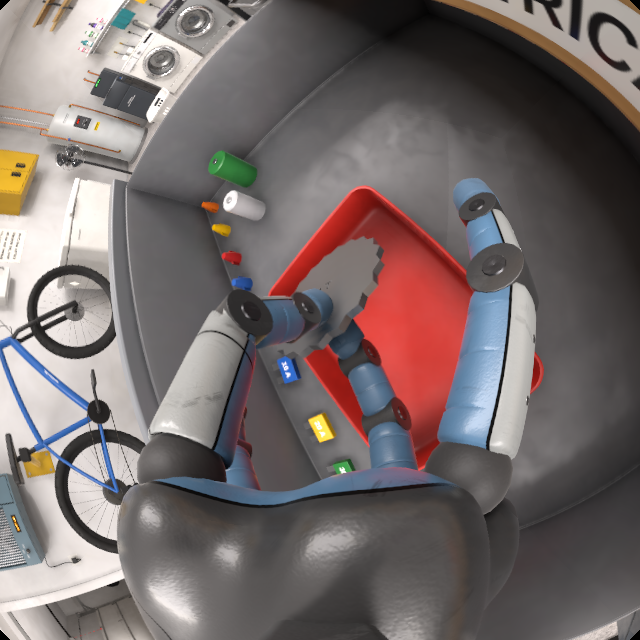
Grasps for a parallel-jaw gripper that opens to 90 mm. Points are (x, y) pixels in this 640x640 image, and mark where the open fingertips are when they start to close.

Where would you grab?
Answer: [[240, 225], [255, 189]]

